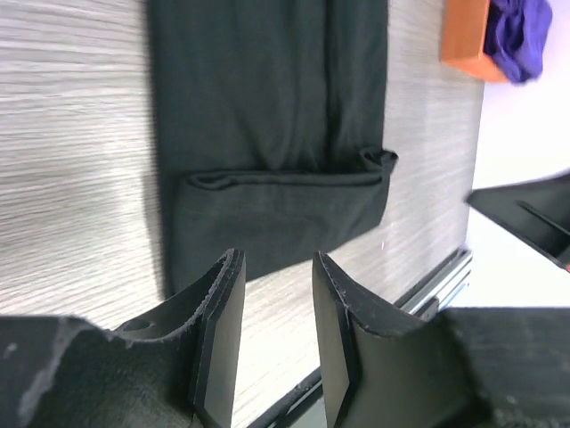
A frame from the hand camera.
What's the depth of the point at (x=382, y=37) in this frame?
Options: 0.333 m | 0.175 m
0.333 m
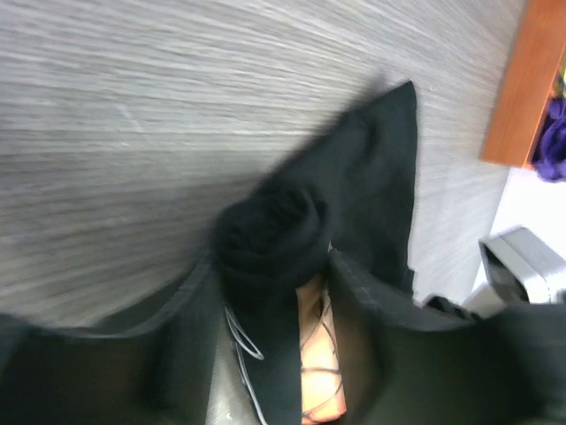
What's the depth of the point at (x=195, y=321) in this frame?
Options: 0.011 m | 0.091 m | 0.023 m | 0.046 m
0.091 m
